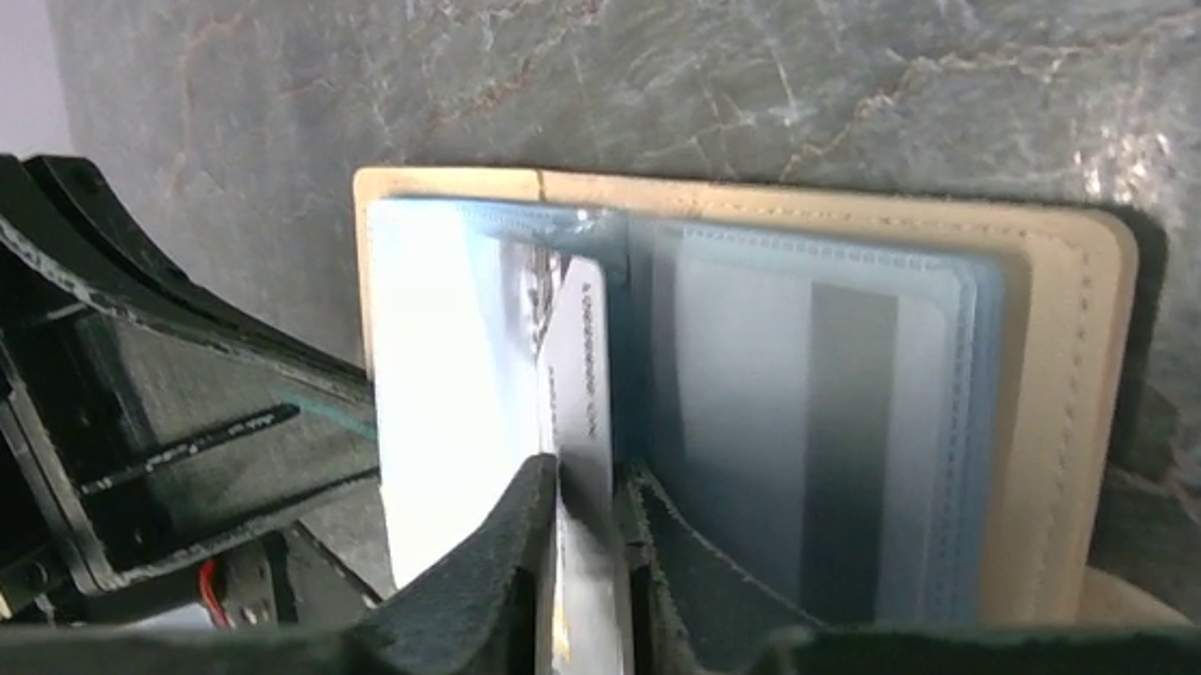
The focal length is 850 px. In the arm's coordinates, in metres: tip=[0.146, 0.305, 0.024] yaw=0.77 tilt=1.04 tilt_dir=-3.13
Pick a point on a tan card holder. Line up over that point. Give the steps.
Tan card holder: at (1066, 257)
Where the gripper would land: (583, 478)
Gap right in the picture ~ 0.071 m
Gap up in the picture ~ 0.044 m
Picture right, in the arm's axes = (cos(yaw), sin(yaw)) = (cos(0.77), sin(0.77)) = (0.718, 0.696)
Picture up, in the arm's axes = (-sin(yaw), cos(yaw)) = (-0.696, 0.718)
Move = gap right * picture right + gap up * picture up = 0.071 * (0.718, 0.696) + 0.044 * (-0.696, 0.718) = (0.020, 0.081) m
New position = tip + move = (0.146, 0.305) + (0.020, 0.081) = (0.166, 0.386) m
Distance to move = sqrt(0.020**2 + 0.081**2) = 0.083 m
Lined up before moving (within 0.02 m)? 0.083 >= 0.02, so no
